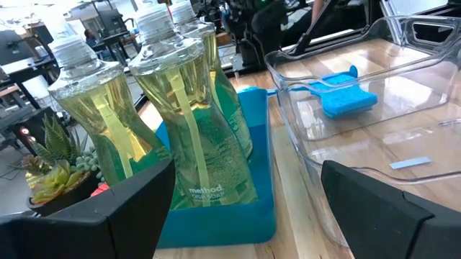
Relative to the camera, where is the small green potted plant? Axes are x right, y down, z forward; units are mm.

(-246, 54, 336)

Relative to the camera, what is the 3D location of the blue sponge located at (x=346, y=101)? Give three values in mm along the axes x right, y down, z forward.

(189, -51, 382)

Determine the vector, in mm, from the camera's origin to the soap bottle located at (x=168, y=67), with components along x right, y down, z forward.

(-45, -46, 166)

